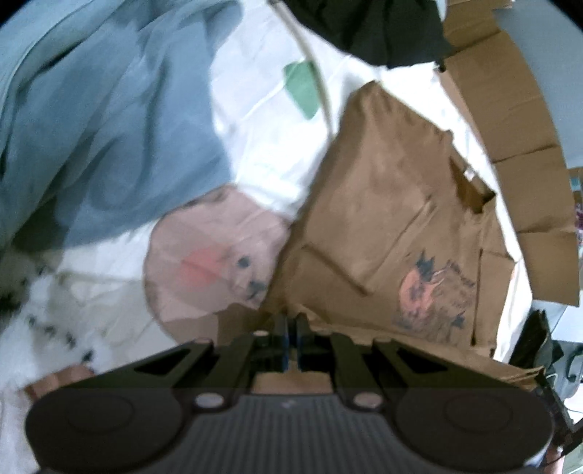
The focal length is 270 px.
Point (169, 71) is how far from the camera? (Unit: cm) 17.3 cm
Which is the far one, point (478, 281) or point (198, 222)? point (478, 281)
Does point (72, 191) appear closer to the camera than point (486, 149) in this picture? yep
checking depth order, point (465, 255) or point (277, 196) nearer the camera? point (277, 196)
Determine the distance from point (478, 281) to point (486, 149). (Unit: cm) 33.6 cm
